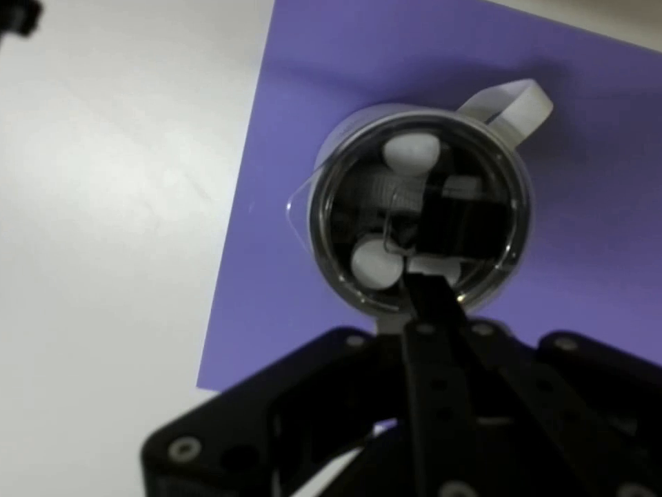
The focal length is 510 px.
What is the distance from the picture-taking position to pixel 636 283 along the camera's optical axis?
0.310 meters

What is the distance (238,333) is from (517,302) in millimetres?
176

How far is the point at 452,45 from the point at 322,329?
0.594 ft

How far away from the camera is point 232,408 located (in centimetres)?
9.6

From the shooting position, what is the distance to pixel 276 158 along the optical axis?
0.287m

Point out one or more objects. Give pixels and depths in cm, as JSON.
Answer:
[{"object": "lid", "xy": [422, 214], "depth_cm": 19.8}]

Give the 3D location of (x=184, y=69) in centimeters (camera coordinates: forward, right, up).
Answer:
(27.2, -7.8, 9.6)

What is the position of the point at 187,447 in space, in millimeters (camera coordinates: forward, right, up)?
(86, -24, -34)

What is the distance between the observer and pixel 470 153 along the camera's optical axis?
0.194m

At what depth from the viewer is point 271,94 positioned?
27.6 cm

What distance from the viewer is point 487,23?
0.870ft

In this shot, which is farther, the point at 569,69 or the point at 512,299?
the point at 512,299

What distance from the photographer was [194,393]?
33.4cm

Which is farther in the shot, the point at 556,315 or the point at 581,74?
the point at 556,315

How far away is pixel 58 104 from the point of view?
27.7 centimetres

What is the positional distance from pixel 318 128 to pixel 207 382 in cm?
17.8

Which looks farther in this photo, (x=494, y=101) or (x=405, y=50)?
(x=405, y=50)

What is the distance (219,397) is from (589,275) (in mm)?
276
